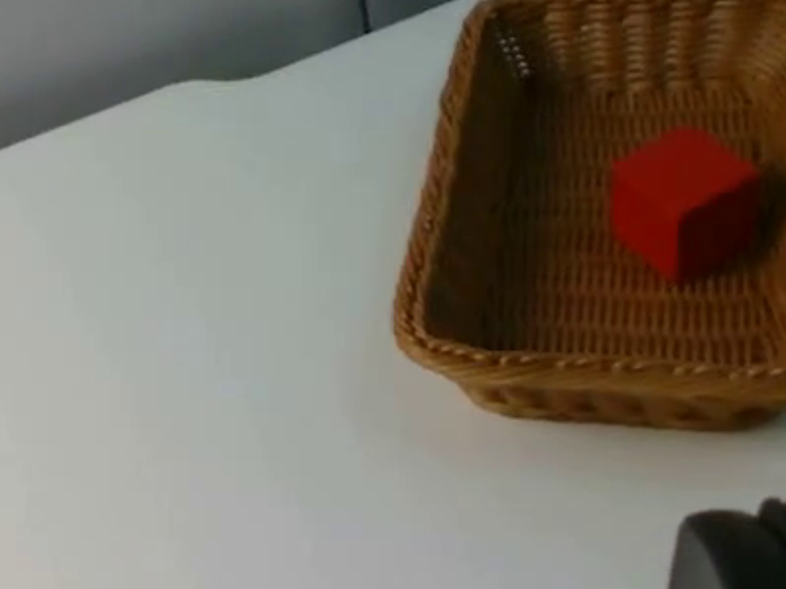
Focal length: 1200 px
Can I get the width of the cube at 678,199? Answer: 7.5 centimeters.
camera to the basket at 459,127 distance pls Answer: 64.1 centimeters.
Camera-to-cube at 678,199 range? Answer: 57.9 centimeters.
